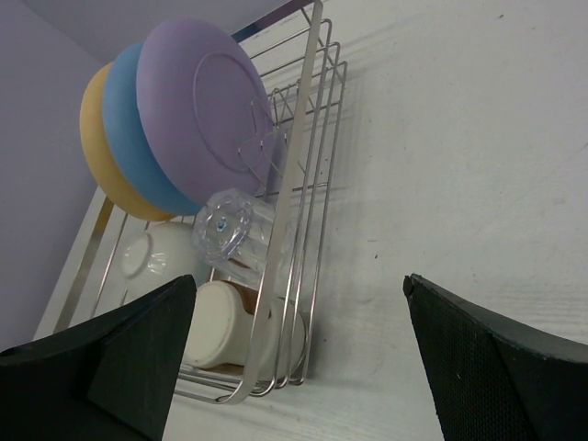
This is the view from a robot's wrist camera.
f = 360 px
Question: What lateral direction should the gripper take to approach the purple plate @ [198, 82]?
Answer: left

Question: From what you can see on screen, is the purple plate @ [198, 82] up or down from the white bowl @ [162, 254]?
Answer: up

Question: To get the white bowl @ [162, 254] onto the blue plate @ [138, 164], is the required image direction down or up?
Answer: up

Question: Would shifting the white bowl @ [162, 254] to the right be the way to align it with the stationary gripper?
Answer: Yes.

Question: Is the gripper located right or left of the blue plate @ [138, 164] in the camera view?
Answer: right

